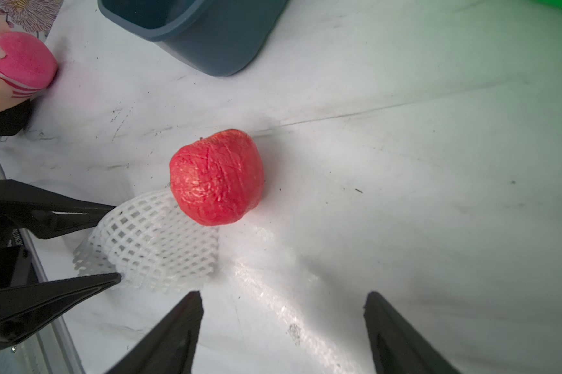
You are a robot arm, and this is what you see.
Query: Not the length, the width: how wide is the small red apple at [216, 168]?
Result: 5.3 cm
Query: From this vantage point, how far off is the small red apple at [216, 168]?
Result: 11.6 cm
